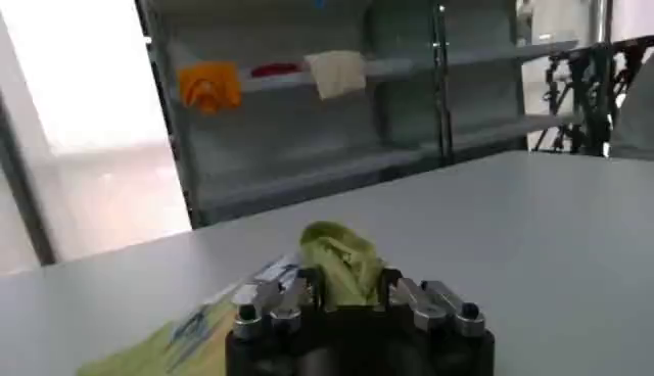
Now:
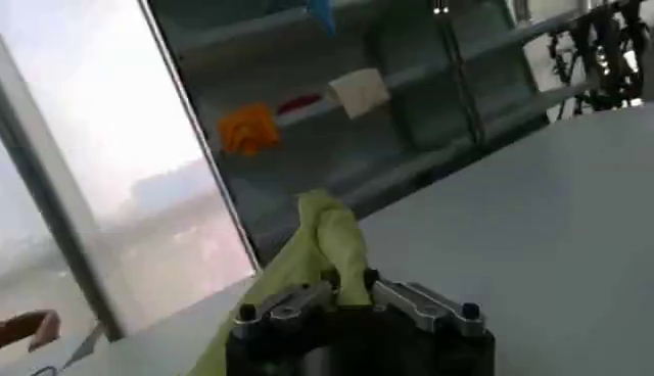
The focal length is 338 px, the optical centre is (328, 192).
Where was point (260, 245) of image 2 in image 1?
[204, 207]
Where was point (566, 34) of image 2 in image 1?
[565, 62]
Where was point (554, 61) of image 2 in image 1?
[548, 87]
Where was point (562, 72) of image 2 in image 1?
[553, 99]
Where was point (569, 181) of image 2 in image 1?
[466, 219]
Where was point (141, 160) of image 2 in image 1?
[104, 93]
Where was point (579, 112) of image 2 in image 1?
[559, 143]
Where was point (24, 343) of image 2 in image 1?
out of view
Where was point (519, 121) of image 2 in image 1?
[493, 139]
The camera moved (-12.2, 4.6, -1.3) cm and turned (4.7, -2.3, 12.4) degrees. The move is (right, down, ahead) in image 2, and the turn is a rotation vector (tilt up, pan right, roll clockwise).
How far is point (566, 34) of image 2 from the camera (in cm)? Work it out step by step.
In image 1: (565, 62)
Lens distortion: small
With the camera's turn undone = (565, 62) rotated by (-4.7, 2.3, -12.4) degrees = (547, 41)
Disparity in x = 547 - 566 = -19 px
Pixels from centre = 547 - 328 = 219 px
Depth = (focal length * move right - pixels from centre * move ahead) / disparity = (338 * (-12.2) - 219 * (-1.3)) / (-19) = (-4123.6 - (-284.7)) / (-19) = -3838.9 / (-19) = 202.0 cm
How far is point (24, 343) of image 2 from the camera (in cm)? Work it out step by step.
In image 1: out of view, so can't triangulate
Depth by eye ~ 138.3 cm
